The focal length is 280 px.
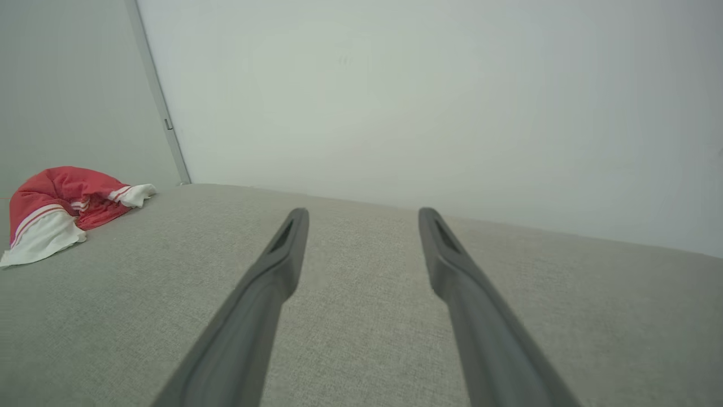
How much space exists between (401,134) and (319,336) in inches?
19.25

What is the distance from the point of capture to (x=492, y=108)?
21.29 inches

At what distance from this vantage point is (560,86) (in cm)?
48.4

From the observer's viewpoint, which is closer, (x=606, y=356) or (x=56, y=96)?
(x=606, y=356)

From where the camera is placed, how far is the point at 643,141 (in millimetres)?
464

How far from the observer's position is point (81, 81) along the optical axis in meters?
0.686

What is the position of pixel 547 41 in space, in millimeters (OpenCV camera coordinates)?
(328, -278, 467)

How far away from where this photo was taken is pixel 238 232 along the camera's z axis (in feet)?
1.372

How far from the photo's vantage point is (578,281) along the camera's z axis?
304 millimetres

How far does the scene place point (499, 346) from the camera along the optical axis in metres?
0.058

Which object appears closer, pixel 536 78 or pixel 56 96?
pixel 536 78

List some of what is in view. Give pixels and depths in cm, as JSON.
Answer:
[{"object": "garment", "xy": [61, 207], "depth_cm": 45.5}]

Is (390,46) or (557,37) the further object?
(390,46)

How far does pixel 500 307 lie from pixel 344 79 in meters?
0.649

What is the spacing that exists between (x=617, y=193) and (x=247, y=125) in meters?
0.898

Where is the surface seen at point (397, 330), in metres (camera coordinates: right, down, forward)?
(0.034, 0.119, 0.251)

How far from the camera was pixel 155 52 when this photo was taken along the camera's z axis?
82.9 centimetres

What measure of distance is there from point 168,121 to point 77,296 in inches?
30.76
